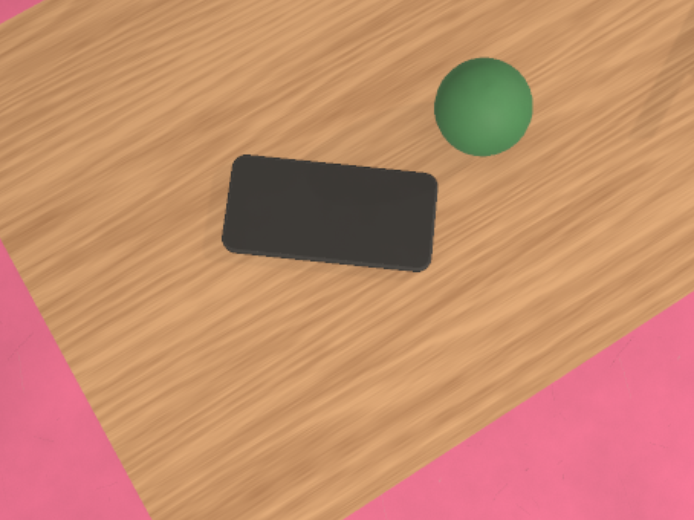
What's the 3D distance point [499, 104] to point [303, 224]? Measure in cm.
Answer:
Around 15.5 centimeters.
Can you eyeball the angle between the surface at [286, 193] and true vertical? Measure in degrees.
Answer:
Around 90°.
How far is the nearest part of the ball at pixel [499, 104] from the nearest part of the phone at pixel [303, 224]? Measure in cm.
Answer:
Around 2.6 centimeters.
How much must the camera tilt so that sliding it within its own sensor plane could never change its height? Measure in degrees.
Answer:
Around 10°.
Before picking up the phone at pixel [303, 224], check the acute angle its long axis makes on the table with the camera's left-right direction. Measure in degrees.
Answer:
Around 6°.
